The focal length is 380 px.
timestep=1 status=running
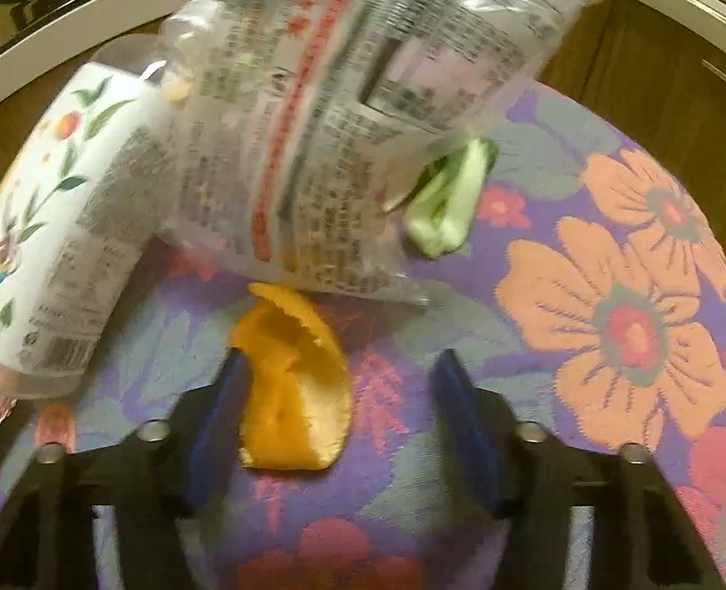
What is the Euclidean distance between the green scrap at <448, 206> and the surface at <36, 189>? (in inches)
6.2 inches
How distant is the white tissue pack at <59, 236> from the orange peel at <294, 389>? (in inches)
3.5 inches
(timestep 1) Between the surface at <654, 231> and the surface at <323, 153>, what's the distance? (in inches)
7.0 inches
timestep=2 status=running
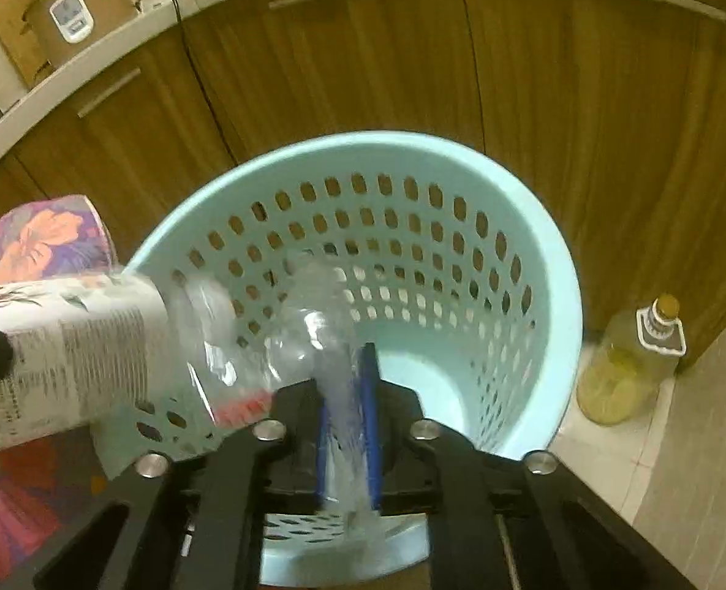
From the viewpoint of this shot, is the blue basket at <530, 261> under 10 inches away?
yes
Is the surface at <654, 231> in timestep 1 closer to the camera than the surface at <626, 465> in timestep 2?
yes
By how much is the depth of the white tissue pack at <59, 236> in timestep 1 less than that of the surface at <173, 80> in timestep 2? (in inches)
18.6 inches
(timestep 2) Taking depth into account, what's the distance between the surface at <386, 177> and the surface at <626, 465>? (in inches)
27.0 inches
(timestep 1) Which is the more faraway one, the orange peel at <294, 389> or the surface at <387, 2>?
the orange peel at <294, 389>
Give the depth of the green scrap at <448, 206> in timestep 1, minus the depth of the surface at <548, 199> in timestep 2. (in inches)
-14.4 inches
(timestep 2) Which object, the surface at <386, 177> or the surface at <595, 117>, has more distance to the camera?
the surface at <595, 117>
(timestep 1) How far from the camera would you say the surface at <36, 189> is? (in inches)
3.5 inches
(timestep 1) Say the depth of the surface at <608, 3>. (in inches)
15.8 inches
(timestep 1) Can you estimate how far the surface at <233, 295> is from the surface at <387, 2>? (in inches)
4.9 inches
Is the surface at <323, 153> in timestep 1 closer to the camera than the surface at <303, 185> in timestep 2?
yes
